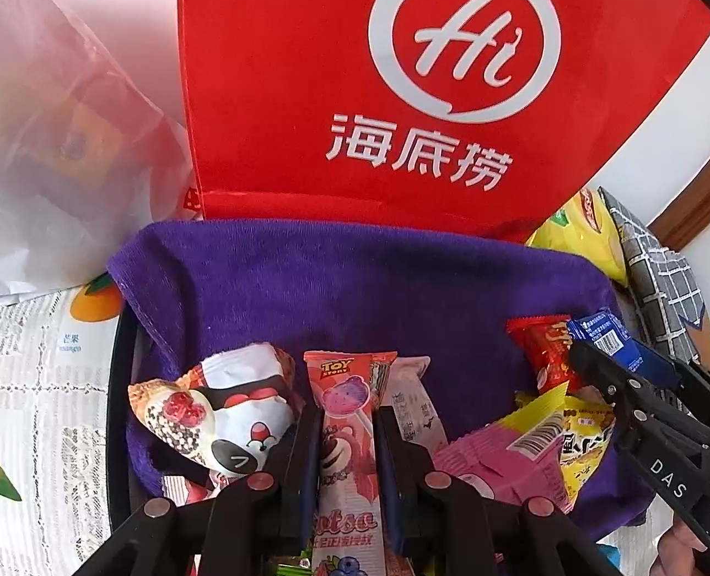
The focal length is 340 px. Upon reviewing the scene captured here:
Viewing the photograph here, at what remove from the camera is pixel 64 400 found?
0.430 feet

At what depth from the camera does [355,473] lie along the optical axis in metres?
0.091

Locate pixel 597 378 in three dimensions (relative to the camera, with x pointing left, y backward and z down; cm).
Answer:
(-12.5, -13.7, 4.1)

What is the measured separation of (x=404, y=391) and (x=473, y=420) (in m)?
0.057

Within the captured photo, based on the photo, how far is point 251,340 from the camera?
17.5 centimetres

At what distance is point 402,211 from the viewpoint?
19.2 cm

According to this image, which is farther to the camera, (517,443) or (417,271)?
(417,271)

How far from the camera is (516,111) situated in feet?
0.437

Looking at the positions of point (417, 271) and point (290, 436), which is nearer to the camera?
point (290, 436)

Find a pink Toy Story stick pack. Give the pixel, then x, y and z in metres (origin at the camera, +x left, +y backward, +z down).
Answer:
(346, 476), at (0.002, -0.090, 0.056)

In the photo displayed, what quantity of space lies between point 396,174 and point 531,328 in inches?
5.49

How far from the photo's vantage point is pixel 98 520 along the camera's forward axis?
0.105 metres

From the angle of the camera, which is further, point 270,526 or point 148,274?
point 148,274

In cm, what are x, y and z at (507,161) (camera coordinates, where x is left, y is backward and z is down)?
(-8.1, -16.0, -7.0)

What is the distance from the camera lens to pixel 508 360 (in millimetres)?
209

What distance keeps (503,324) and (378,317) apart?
0.093 meters

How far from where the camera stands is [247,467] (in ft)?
0.312

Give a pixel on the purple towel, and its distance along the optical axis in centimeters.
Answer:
[352, 283], 20.6 centimeters

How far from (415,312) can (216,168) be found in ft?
0.465
